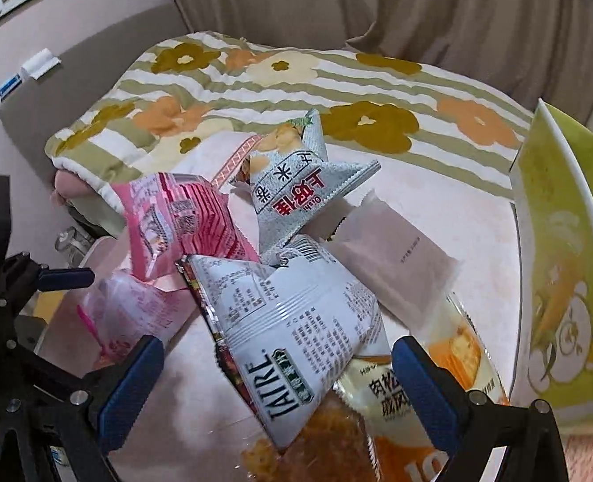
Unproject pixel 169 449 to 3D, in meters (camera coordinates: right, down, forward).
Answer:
(-0.097, 0.163, 0.150)

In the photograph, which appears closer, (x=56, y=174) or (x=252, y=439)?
(x=252, y=439)

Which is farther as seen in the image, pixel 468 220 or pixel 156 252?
pixel 468 220

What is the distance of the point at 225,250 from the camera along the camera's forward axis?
0.20m

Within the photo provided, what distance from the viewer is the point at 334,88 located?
0.75m

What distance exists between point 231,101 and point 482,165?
729 mm

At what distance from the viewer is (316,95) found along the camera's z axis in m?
0.73

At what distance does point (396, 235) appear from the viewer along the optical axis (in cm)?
19.6

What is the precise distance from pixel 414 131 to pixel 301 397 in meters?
0.68

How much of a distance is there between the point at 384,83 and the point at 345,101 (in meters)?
0.20

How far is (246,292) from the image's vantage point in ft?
0.41

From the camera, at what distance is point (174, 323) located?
188 mm

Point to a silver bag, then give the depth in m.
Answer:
(298, 327), 0.117 m

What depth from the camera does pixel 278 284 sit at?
12.8 centimetres

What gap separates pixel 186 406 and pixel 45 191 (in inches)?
43.24

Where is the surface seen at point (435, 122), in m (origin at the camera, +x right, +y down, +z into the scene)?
(0.386, -0.330, 0.630)

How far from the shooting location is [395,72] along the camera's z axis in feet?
2.62

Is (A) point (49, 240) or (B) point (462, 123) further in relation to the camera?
(A) point (49, 240)
